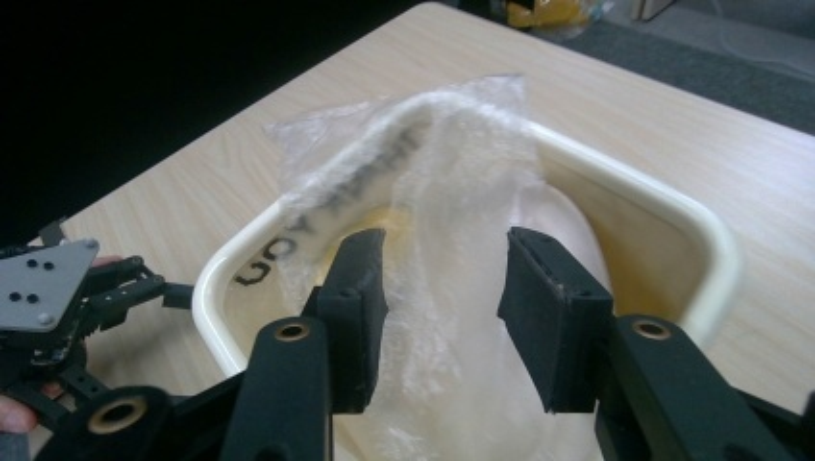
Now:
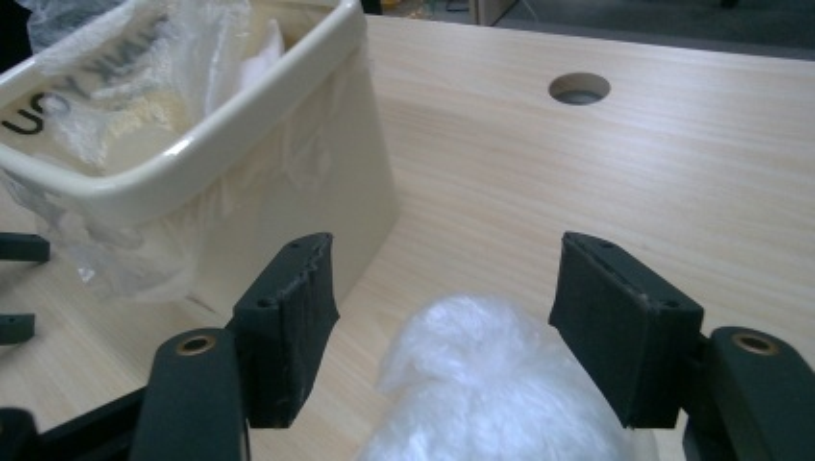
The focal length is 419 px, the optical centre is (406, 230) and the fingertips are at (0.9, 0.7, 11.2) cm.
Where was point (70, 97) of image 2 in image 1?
[298, 236]
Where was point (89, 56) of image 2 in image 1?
[326, 191]
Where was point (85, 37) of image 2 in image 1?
[327, 173]
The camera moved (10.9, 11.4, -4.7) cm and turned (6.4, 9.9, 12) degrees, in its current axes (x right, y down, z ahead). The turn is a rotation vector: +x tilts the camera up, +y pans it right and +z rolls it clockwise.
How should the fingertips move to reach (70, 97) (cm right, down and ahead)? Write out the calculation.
Match in image 1: (298, 236)
Lens distortion: small
Without the rotation = (298, 236) rotated by (-6.4, -9.9, -12) degrees = (224, 317)
Disparity in y = 317 − 97 = 220 px
Pixels from centre = 317 − 230 = 87 px
Depth = (focal length × move down − pixels from centre × move ahead) / disparity = (419 × 11.4 − 87 × (-4.7)) / 220 = (4776.6 − (-408.9)) / 220 = 5185.5 / 220 = 23.6 cm
Right of the camera ≈ -19.2 cm
Down from the camera ≈ -7.6 cm
Offset = (right, down, depth) − fingertips = (-19.2, -7.6, 23.6) − (0.9, 0.7, 11.2) = (-20.1, -8.3, 12.4) cm
Would the fingertips close on that exact spot? no
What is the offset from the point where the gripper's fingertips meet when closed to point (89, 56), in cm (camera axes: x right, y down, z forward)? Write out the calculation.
Match in image 1: (326, 191)
Lens distortion: small
Without the rotation = (326, 191) rotated by (-6.4, -9.9, -12) degrees = (246, 263)
Disparity in y = 263 − 56 = 207 px
Pixels from centre = 263 − 230 = 33 px
Depth = (focal length × move down − pixels from centre × move ahead) / disparity = (419 × 11.4 − 33 × (-4.7)) / 207 = (4776.6 − (-155.1)) / 207 = 4931.7 / 207 = 23.8 cm
Right of the camera ≈ -18.2 cm
Down from the camera ≈ -10.0 cm
Offset = (right, down, depth) − fingertips = (-18.2, -10.0, 23.8) − (0.9, 0.7, 11.2) = (-19.1, -10.7, 12.6) cm
Would the fingertips close on that exact spot? no
